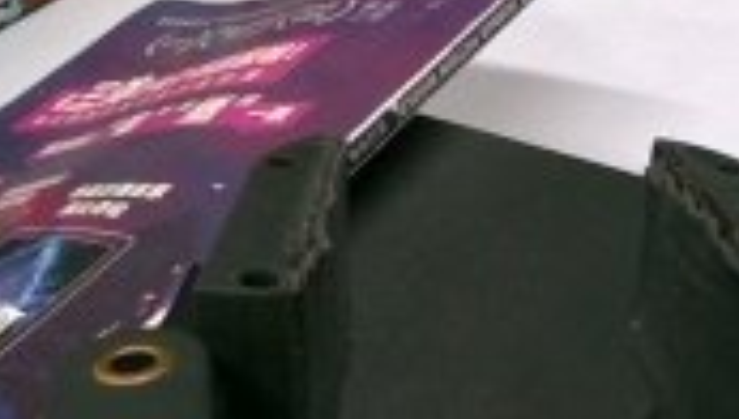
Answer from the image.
- Hey, which is nearer the camera, the spot at pixel (57,134) or the spot at pixel (706,378)?
- the spot at pixel (706,378)
- Estimate, in the real 3D scene, the distance from the magazine at pixel (49,224) to the spot at pixel (724,284). In mm, please. Roughly is fine.
- about 163 millimeters
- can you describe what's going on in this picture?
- a glossy printed item with a purple cover and pink banners lies at an angle on the left, over a dark flat surface. black blocky parts with rough edges stick up in the foreground, one of them with holes in its top. a plain white surface shows in the background.
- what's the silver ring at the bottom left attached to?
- it's gold or brass coloured, not silver, and it's set in a dark piece
- farther from camera: the spot at pixel (185,83) or the magazine at pixel (49,224)?
- the spot at pixel (185,83)
